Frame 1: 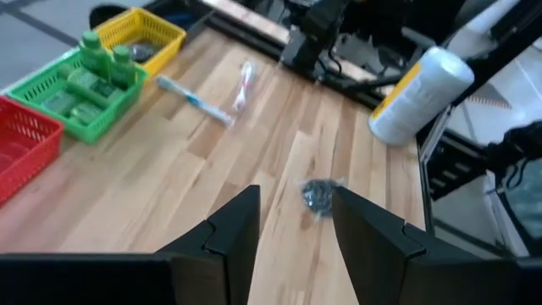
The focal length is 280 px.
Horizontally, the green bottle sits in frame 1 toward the left.
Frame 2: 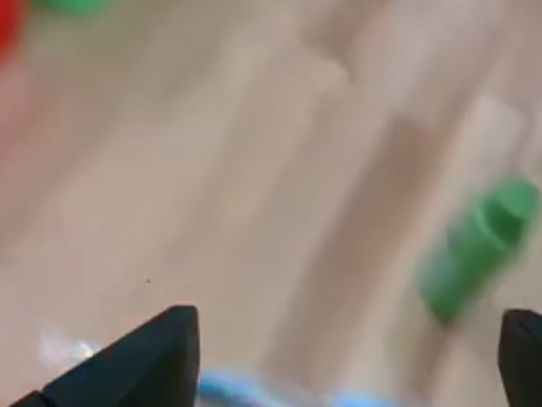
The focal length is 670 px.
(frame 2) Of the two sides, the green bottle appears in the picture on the right.
